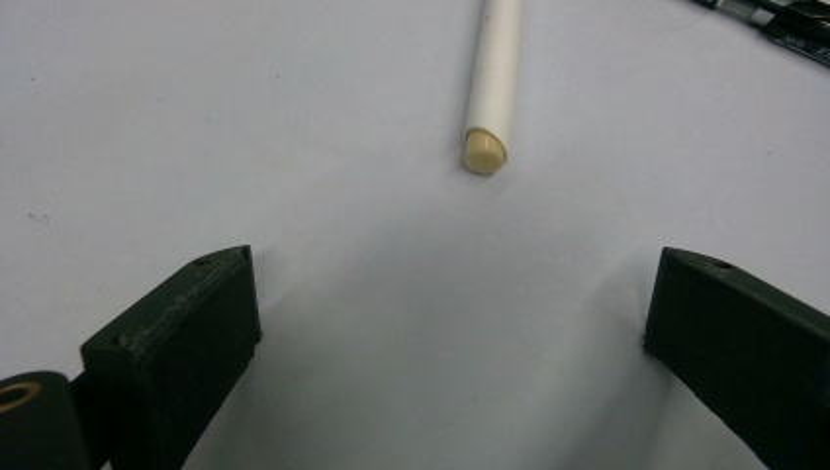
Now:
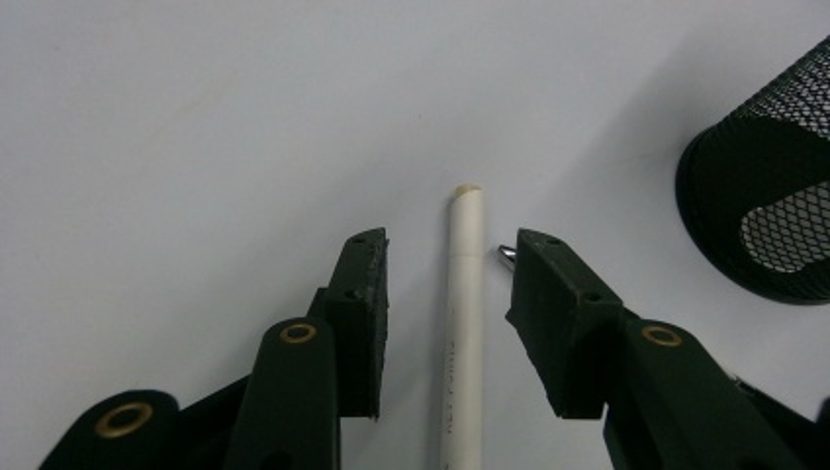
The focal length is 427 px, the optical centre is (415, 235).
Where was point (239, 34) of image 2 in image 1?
out of view
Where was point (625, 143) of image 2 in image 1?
out of view
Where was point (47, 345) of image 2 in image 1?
out of view
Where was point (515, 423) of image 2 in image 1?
[556, 36]
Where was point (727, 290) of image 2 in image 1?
out of view
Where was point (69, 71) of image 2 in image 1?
out of view
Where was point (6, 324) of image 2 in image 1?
out of view
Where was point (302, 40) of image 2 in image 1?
out of view
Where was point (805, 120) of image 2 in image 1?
out of view
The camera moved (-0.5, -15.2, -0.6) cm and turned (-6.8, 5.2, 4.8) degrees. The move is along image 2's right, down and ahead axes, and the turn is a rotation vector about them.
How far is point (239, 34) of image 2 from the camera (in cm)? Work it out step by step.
Same point in image 1: out of view, so can't triangulate
Depth by eye ≈ 19.5 cm
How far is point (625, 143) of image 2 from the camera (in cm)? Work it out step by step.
Same point in image 1: out of view, so can't triangulate
Depth by eye ≈ 18.5 cm
